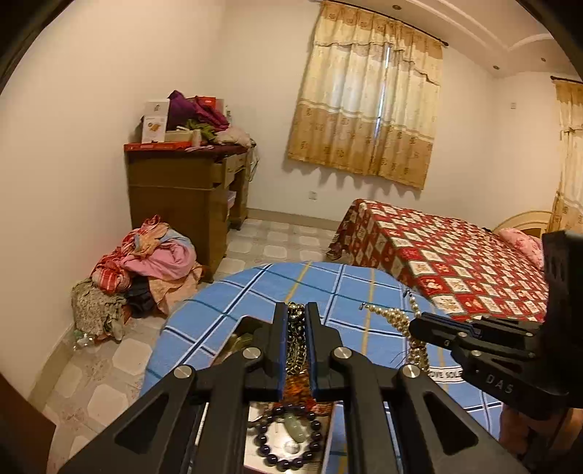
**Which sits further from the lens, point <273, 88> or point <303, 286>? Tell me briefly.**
Point <273, 88>, by depth.

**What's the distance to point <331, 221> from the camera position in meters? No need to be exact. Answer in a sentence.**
It's 2.4 m away.

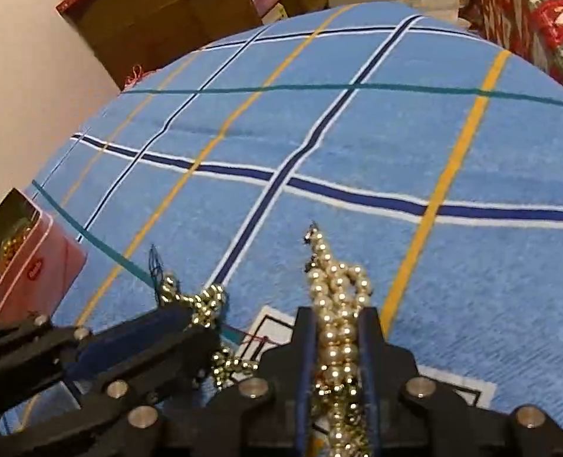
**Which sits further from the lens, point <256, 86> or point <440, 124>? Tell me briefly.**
Point <256, 86>, by depth.

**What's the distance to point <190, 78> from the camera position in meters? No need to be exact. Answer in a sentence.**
It's 0.3 m away.

